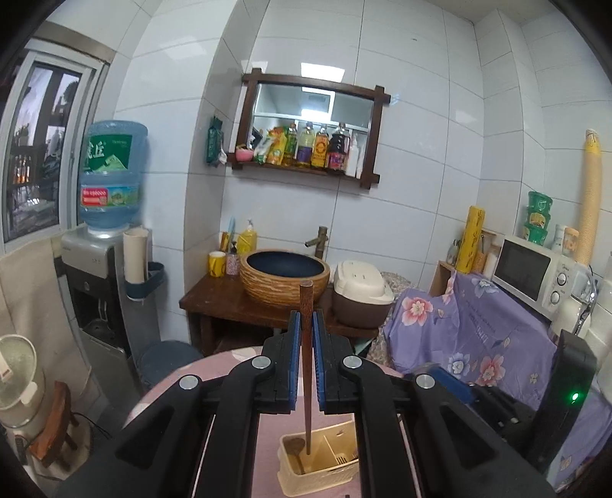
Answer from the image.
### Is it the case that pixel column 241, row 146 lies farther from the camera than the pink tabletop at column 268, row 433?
Yes

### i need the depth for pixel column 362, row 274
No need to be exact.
About 0.85 m

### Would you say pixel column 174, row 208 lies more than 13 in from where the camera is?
Yes

